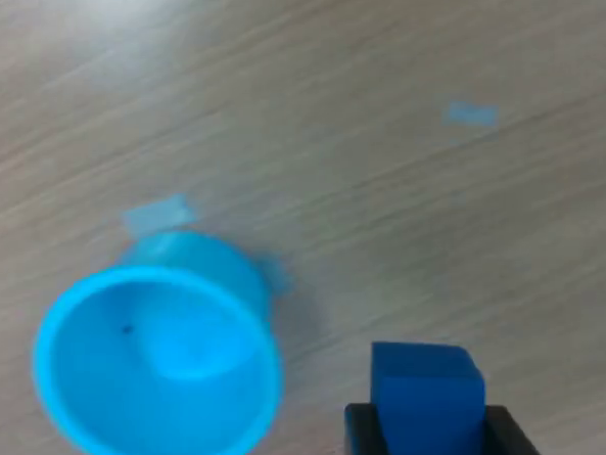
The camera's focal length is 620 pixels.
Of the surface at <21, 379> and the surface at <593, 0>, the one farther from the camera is the surface at <21, 379>.
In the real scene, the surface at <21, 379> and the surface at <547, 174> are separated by 11.6 inches, point to point.
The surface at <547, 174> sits 12.0 inches from the camera.
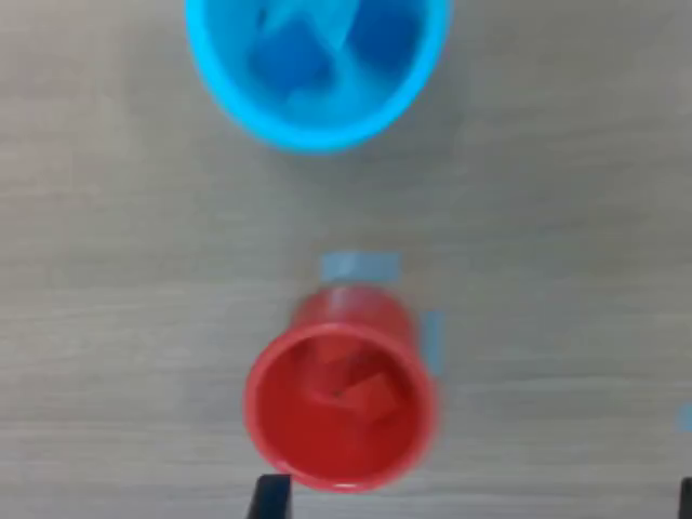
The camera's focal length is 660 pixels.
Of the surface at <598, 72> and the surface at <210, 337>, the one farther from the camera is the surface at <210, 337>.
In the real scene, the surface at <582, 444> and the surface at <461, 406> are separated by 3.0 inches, point to point.
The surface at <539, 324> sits 14.7 inches from the camera.
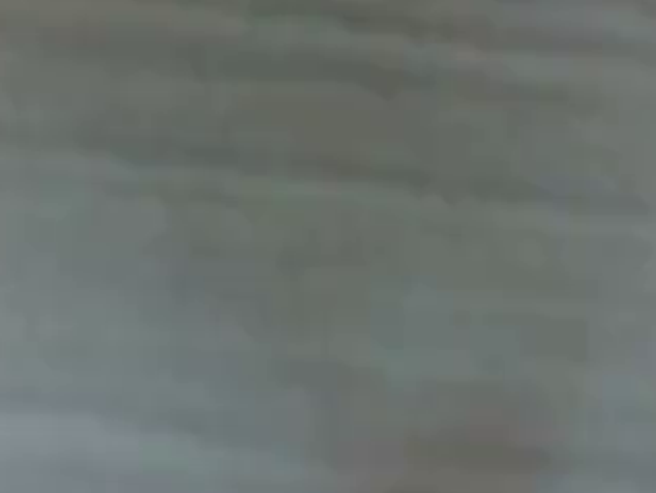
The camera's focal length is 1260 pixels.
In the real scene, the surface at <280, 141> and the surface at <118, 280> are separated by 1.1 inches, point to point.
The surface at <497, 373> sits 6.9 inches from the camera.
